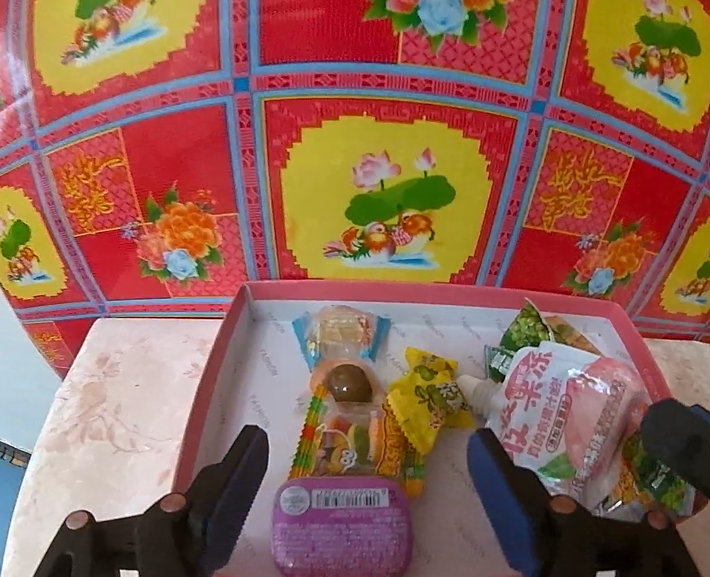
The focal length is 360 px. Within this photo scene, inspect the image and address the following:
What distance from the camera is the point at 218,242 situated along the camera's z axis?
0.206 metres

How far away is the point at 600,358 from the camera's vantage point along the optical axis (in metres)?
0.128

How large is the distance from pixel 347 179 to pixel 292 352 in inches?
4.27

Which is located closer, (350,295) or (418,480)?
(418,480)

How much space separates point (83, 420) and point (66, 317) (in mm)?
128

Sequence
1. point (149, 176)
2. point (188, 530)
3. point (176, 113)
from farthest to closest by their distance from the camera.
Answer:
1. point (149, 176)
2. point (176, 113)
3. point (188, 530)

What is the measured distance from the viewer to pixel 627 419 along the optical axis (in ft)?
0.365

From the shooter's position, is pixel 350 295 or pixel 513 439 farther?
pixel 350 295

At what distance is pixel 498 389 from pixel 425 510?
7.3cm

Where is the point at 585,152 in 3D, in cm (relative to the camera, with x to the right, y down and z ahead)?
(13.1, -8.4, 16.2)

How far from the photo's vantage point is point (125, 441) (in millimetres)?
160

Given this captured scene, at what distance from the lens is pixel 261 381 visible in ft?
0.649

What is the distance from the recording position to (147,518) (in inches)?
2.29

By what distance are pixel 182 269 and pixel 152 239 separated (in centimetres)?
3.0

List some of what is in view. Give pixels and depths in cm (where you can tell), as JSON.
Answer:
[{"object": "yellow packet", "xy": [430, 401], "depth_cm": 15.1}, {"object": "purple tin", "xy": [340, 529], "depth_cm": 11.6}, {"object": "pale pink marbled tabletop", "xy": [109, 407], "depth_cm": 17.5}, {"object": "shallow pink-rimmed box", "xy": [207, 384], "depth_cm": 16.5}, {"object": "clear candy bag", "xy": [349, 436]}, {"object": "pink peach jelly pouch", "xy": [566, 425], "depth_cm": 12.6}]

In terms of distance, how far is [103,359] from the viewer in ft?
0.669

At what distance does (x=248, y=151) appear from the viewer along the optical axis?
172mm

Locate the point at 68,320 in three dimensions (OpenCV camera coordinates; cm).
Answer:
(-25.8, 1.7, 24.1)
